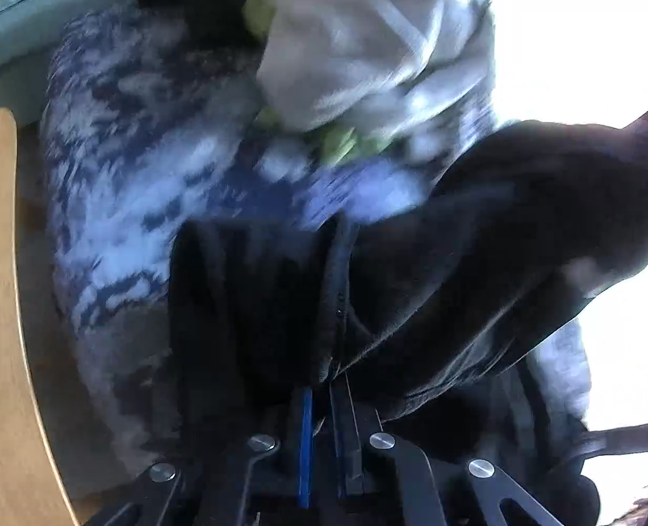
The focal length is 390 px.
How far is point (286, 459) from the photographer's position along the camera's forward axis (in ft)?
0.227

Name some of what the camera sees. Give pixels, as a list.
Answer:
- black garment (459, 278)

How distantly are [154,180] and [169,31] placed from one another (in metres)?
0.206

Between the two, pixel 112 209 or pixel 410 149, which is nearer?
pixel 112 209

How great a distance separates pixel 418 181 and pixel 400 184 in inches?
0.91

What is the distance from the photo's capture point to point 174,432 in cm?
20.5

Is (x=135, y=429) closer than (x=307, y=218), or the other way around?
(x=135, y=429)

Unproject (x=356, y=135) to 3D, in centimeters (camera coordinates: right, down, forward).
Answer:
(2.6, -10.5, 29.0)

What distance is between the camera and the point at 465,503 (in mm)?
56

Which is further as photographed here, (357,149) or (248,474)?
(357,149)

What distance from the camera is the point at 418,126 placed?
31.6cm

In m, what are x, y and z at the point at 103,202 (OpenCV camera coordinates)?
(-0.166, -0.049, 0.240)

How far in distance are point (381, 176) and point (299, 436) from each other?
0.296 meters

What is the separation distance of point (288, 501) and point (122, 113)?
1.063 feet

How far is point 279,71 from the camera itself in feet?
0.840

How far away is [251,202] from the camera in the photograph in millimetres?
285

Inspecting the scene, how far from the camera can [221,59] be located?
0.329 meters

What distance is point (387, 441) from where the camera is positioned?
0.237 ft
